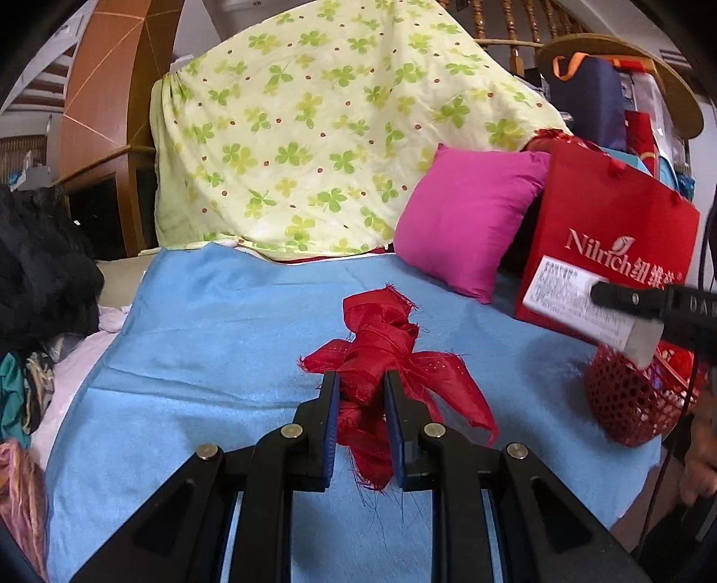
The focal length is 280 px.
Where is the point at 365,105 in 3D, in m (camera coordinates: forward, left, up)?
(0.840, -0.030, 0.769)

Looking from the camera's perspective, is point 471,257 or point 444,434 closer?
point 444,434

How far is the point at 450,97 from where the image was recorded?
60.8 centimetres

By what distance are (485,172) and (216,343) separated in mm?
627

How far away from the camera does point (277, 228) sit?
0.81 metres

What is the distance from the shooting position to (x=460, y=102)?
23.43 inches

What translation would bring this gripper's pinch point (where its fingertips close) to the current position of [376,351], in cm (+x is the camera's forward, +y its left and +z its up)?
(0.4, -0.9, 1.4)

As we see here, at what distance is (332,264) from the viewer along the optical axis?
0.71 meters

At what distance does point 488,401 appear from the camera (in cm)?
28.6

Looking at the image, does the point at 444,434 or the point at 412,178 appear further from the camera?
the point at 412,178

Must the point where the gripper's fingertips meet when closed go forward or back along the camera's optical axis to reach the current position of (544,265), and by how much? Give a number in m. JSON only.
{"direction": "forward", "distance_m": 0.063}

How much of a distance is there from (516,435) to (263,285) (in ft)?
1.82

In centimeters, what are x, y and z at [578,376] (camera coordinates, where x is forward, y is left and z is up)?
(30.6, -33.2, -10.3)

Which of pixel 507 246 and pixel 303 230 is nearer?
pixel 507 246

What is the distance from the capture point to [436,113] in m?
0.66

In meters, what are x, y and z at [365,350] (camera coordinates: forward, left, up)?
(0.136, -0.004, -0.021)

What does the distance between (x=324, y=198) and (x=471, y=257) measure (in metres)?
0.59

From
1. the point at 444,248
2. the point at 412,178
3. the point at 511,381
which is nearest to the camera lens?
the point at 511,381

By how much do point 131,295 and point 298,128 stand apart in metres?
0.79

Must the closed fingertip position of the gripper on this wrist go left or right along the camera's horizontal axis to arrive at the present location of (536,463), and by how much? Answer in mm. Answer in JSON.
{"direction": "right", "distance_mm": 49}

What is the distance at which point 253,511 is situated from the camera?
0.04 m

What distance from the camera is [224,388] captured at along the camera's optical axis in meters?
0.31

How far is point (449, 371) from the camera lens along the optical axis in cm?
14.0

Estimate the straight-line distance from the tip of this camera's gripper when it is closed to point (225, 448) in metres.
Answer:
0.20

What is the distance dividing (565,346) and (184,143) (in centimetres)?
118.8

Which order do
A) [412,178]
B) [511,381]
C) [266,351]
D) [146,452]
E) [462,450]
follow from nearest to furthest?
[462,450] < [146,452] < [511,381] < [266,351] < [412,178]

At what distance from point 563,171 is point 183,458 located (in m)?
0.62
